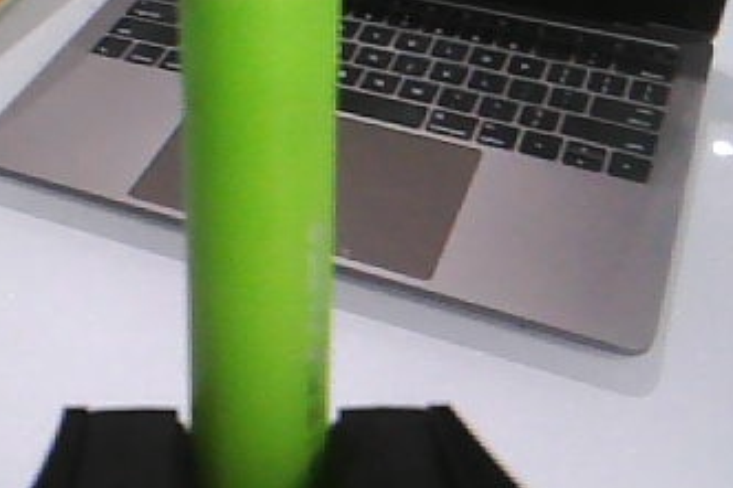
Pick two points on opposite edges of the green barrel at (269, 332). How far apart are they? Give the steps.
True size: about 1.4 cm
Opposite edges: (190, 332), (330, 332)
Apparent size = 330 - 190 = 140 px
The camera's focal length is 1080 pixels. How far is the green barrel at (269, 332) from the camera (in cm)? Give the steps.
Depth = focal length * true size / apparent size = 1080 * 1.4 / 140 = 10.8 cm
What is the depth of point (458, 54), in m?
0.533
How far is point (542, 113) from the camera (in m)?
0.498
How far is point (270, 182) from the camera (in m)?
0.099
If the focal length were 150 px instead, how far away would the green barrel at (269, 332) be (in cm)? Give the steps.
Depth = focal length * true size / apparent size = 150 * 1.4 / 140 = 1.5 cm
